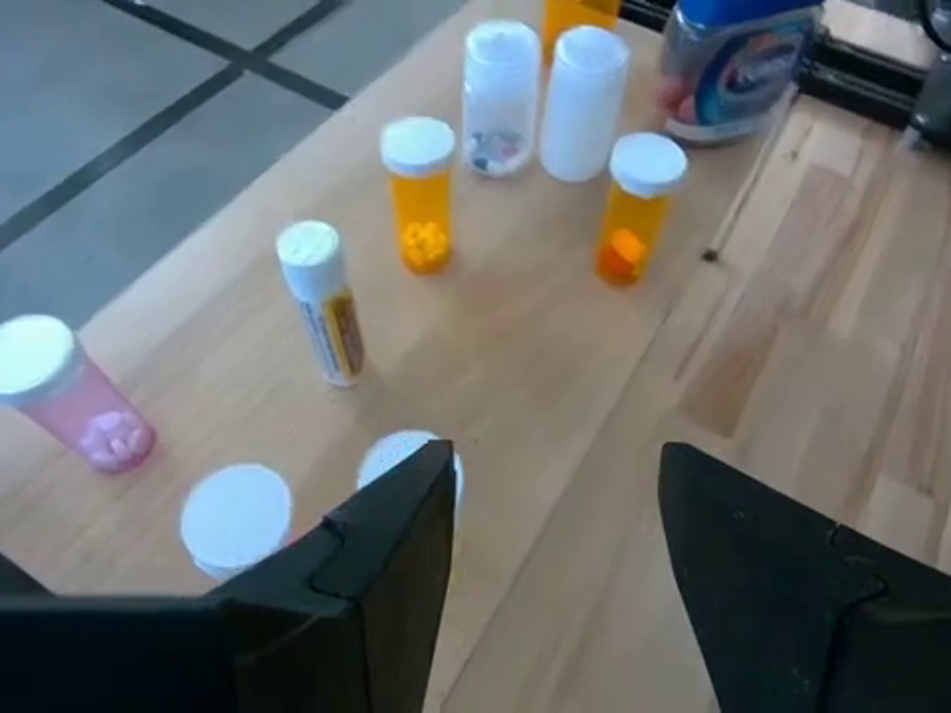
Input: Give the two-axis move, ignoring depth, that centers the gripper on the blue bottle @ column 734, row 46.
Output: right: 86 mm and up: 90 mm
Input: How much further along its pointing direction must the tool tip go to reach the level of the small orange bottle @ column 650, row 159?
Output: approximately 145 mm
Input: Compute the distance between the fingertips and the white bottle @ column 593, row 52.
Output: approximately 219 mm
Input: If you want to line up with the small orange bottle @ column 650, row 159, is it a left or a right move?
Output: right
Input: Camera frame question: should the TCP go up or down to point at the small orange bottle @ column 650, row 159?
Output: up
